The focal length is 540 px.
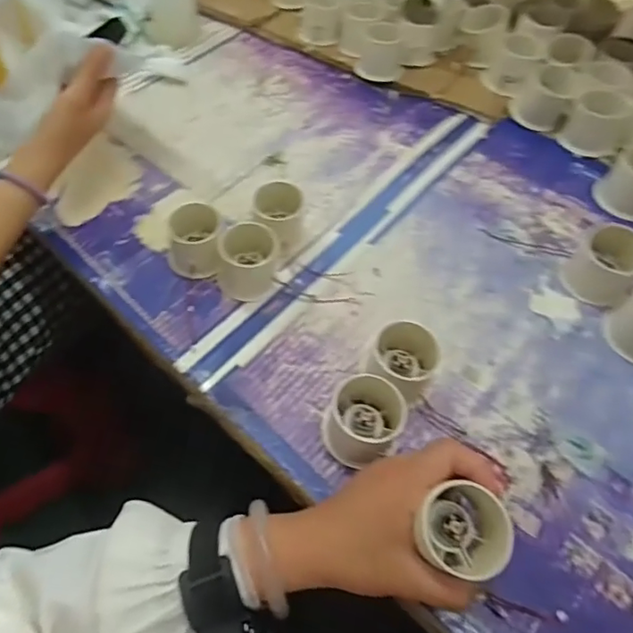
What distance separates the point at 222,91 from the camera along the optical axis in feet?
2.15

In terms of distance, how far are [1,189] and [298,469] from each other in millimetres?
358

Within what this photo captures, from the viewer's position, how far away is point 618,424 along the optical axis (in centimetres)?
45.9

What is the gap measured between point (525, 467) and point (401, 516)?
0.13 meters

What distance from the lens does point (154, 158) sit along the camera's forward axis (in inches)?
23.07

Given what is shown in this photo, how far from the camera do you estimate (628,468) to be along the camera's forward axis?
441mm

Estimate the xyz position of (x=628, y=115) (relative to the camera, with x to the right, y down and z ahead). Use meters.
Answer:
(0.318, -0.211, 0.585)

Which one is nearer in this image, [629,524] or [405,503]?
[405,503]

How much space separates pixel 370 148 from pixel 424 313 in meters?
0.21

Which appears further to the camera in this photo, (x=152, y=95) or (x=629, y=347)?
(x=152, y=95)

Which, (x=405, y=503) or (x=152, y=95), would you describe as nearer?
(x=405, y=503)

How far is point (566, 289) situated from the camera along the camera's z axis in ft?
1.71

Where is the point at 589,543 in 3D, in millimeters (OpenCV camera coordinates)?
(182, 151, 414)

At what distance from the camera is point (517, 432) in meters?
0.45

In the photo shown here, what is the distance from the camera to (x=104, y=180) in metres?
0.56

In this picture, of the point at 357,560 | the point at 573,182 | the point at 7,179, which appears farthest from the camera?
the point at 573,182

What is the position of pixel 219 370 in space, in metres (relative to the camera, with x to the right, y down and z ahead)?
(-0.084, 0.044, 0.456)

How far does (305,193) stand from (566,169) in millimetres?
282

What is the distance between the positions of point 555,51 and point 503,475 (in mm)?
496

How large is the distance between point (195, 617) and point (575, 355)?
0.36 metres

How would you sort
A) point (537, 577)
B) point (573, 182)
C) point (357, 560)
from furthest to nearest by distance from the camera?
point (573, 182) > point (537, 577) > point (357, 560)

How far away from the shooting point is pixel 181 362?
1.497ft

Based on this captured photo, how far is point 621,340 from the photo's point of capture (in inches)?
19.48
